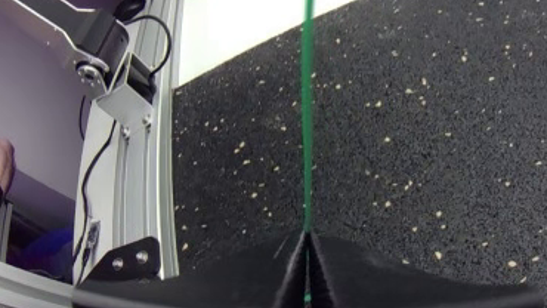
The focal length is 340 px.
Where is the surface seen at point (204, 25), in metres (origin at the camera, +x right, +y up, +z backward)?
(-0.122, 0.217, -0.540)

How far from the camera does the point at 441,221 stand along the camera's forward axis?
0.233 meters

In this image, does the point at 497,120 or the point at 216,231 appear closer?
the point at 497,120

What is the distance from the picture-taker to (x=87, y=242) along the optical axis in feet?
1.356

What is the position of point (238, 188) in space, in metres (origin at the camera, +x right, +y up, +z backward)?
(-0.035, -0.034, -0.333)

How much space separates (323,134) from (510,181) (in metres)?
0.176

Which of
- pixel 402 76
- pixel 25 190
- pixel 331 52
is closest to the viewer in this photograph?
pixel 402 76

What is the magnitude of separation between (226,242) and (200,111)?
0.578 ft

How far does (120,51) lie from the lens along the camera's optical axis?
36.8 centimetres

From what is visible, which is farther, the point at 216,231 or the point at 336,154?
the point at 216,231

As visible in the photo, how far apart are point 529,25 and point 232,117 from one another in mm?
351

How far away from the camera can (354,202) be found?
0.274m

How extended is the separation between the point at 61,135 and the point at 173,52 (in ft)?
4.114

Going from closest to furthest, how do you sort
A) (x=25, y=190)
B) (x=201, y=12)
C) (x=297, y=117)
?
1. (x=297, y=117)
2. (x=201, y=12)
3. (x=25, y=190)

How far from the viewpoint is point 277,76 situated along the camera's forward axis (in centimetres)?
38.1

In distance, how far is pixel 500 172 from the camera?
0.739ft

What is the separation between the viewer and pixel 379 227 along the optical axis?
0.835 feet

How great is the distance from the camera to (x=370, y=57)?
33.5 cm

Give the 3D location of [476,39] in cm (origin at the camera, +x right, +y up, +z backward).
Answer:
(20.6, 11.9, -28.5)

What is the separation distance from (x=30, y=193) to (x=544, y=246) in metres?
1.663

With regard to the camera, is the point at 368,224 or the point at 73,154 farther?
the point at 73,154

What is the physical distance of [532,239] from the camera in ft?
0.626

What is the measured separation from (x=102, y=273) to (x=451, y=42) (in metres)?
0.443
